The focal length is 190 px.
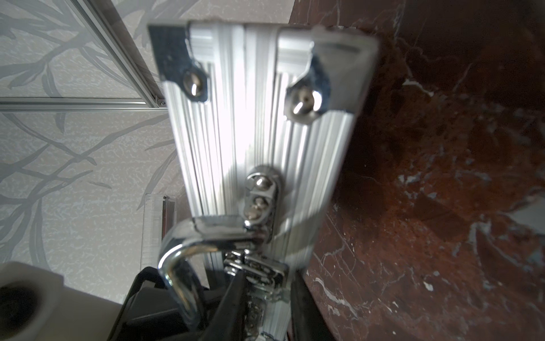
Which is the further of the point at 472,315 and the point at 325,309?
the point at 325,309

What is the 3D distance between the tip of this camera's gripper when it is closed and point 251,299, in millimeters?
31

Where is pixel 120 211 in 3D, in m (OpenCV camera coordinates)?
(-0.470, 0.121, 0.616)

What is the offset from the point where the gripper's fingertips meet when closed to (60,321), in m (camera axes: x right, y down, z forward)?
(-0.115, 0.027, 0.011)

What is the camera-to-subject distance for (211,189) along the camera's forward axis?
80 millimetres

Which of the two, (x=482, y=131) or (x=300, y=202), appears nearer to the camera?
(x=300, y=202)

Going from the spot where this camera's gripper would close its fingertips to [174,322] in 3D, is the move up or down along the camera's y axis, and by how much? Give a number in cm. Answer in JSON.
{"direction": "down", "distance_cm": 3.9}

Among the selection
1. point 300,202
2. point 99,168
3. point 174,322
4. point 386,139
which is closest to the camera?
point 300,202

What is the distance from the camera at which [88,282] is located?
569 millimetres

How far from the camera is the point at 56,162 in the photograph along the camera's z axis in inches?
24.13

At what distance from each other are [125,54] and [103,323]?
54.1 cm

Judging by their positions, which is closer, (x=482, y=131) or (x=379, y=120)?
(x=482, y=131)

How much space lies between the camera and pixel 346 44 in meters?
0.046

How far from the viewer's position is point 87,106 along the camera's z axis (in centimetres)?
63.8

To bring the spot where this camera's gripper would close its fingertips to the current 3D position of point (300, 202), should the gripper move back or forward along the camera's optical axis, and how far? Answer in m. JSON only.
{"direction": "back", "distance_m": 0.019}

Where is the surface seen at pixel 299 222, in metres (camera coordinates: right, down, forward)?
(0.014, 0.020, 0.082)

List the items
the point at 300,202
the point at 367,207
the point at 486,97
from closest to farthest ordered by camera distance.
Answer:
the point at 300,202, the point at 486,97, the point at 367,207

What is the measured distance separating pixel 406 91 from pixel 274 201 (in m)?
0.144

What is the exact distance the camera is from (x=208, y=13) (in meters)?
0.406

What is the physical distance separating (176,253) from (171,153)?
26.86 inches

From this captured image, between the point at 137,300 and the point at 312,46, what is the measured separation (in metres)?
0.172

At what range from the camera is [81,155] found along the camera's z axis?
24.69 inches

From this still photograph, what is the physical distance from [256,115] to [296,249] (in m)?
0.062

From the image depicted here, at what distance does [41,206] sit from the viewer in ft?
1.924

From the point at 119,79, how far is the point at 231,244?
2.310 feet

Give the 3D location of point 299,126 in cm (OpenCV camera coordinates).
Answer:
(1.0, -1.3, 6.0)

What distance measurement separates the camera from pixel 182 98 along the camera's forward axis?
62mm
